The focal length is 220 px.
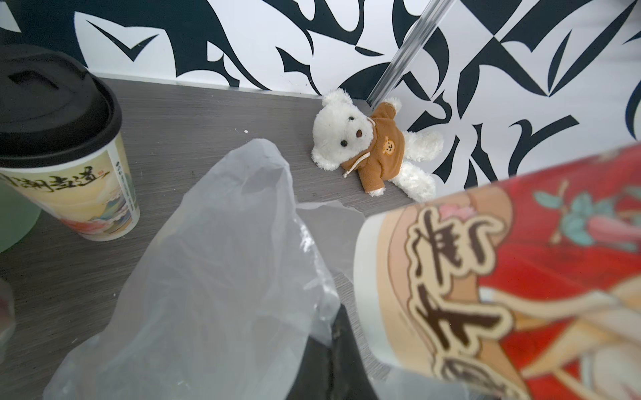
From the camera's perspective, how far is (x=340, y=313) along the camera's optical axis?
0.09m

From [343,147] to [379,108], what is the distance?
0.14 meters

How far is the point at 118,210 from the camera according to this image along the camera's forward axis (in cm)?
23.5

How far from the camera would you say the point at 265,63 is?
1.639ft

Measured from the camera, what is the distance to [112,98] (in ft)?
0.59

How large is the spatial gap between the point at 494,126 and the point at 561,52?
14.6cm

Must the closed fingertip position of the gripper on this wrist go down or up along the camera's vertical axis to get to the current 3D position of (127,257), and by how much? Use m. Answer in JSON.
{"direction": "down", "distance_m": 0.023}

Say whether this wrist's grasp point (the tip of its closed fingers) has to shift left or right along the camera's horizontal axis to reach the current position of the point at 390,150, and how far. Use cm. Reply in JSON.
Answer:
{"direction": "right", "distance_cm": 13.9}

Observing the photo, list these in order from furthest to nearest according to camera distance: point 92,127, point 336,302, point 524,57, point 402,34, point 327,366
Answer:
point 402,34, point 524,57, point 92,127, point 336,302, point 327,366

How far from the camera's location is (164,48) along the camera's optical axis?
15.62 inches

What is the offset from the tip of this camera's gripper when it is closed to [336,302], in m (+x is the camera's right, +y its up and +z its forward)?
(0.004, 0.008, -0.004)

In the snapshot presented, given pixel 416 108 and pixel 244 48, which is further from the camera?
pixel 416 108

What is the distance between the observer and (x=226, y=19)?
0.40m

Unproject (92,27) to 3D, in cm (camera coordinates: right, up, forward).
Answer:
(-35.5, 23.3, 33.8)

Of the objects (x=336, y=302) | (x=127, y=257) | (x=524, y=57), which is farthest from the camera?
(x=524, y=57)

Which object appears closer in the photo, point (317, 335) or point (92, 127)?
point (317, 335)

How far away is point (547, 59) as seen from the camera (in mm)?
417

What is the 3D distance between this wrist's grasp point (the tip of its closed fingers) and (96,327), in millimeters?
286

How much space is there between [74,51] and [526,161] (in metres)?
0.82

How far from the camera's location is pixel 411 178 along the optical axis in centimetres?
52.3

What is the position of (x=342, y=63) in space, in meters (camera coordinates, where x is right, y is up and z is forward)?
(0.042, 0.318, 0.591)

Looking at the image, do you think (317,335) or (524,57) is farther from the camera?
(524,57)

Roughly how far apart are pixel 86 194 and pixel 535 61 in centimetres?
69.3

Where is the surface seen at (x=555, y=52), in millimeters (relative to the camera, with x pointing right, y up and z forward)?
(418, 239, 408)

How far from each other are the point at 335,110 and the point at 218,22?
9.99 inches

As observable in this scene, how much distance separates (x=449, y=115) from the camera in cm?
57.3

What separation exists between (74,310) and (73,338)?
0.03 meters
